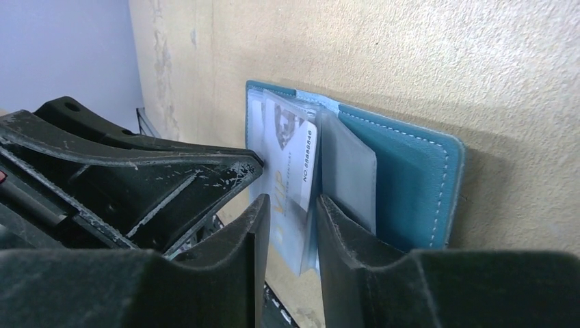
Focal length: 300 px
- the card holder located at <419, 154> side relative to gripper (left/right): right
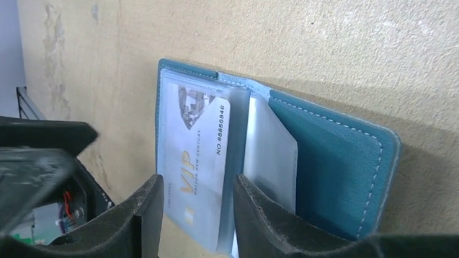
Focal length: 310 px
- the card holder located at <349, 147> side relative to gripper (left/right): right
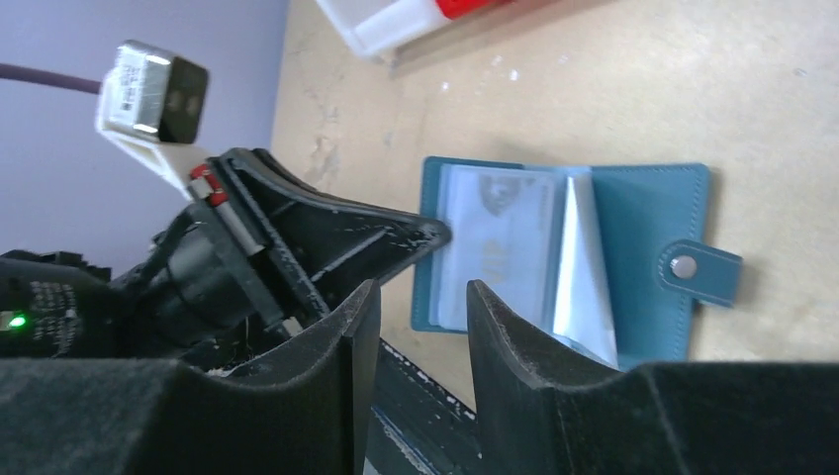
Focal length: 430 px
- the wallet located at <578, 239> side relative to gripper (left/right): right
